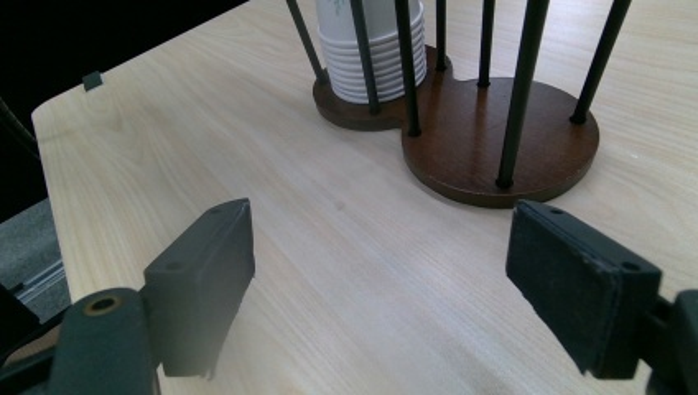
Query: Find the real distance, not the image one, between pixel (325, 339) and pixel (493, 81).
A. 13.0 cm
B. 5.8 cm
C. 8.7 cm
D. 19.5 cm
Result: D.
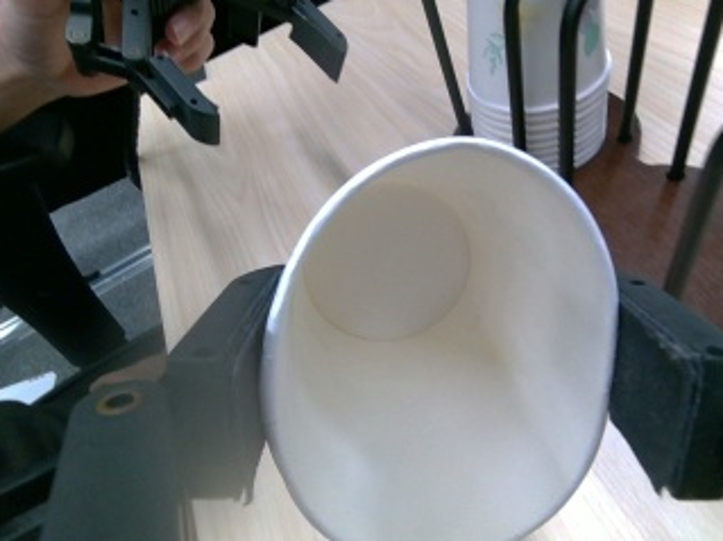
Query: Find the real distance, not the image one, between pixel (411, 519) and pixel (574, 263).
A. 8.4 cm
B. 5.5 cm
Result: B.
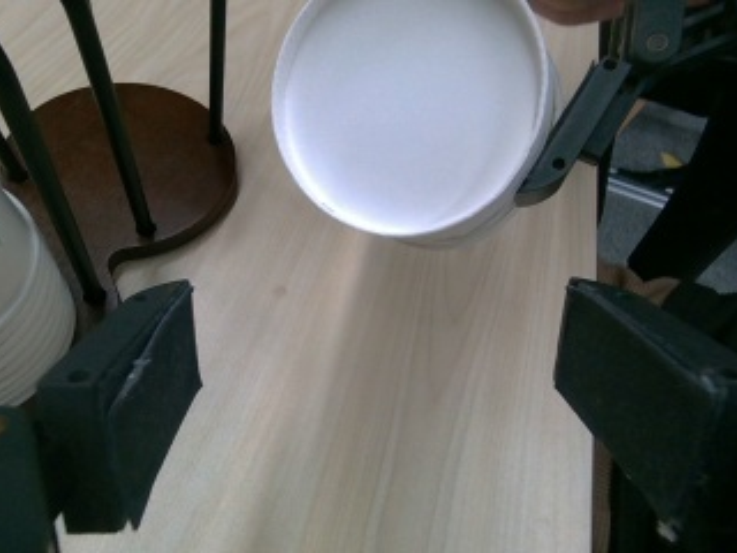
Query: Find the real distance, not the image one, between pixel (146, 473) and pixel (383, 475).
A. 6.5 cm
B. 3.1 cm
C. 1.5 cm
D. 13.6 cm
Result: D.
